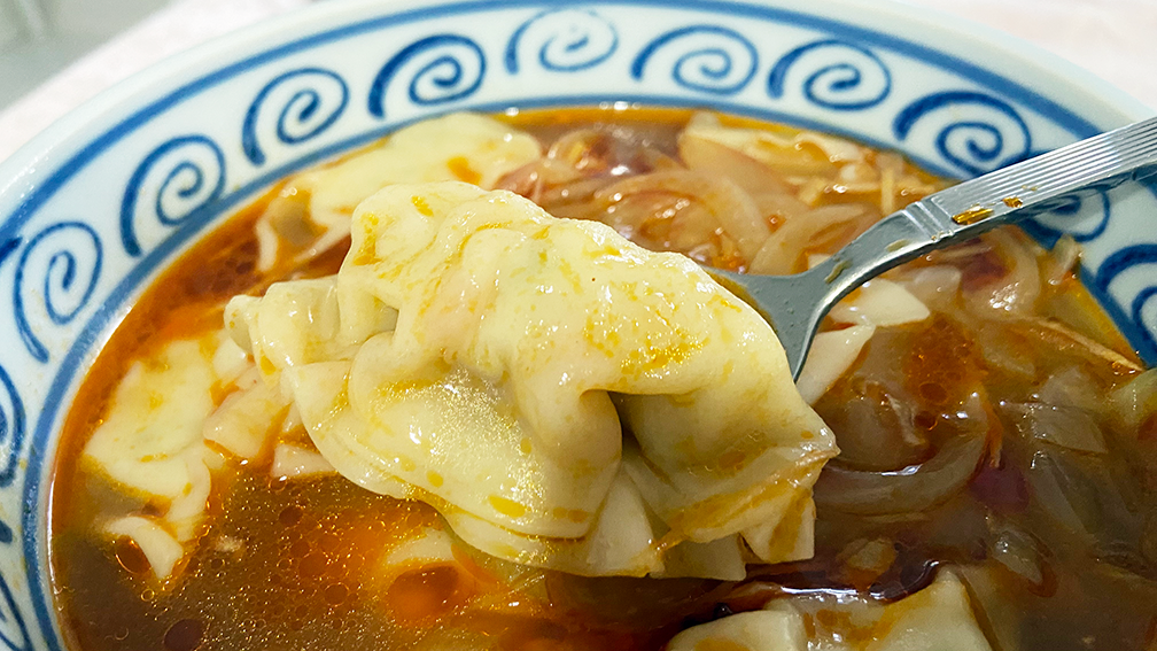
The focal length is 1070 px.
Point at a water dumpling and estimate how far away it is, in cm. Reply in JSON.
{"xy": [545, 386], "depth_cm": 12.5}
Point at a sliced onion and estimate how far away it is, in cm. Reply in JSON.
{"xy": [901, 482], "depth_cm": 14.7}
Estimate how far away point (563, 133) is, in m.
0.203
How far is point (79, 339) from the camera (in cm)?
16.1
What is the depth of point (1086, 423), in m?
0.151
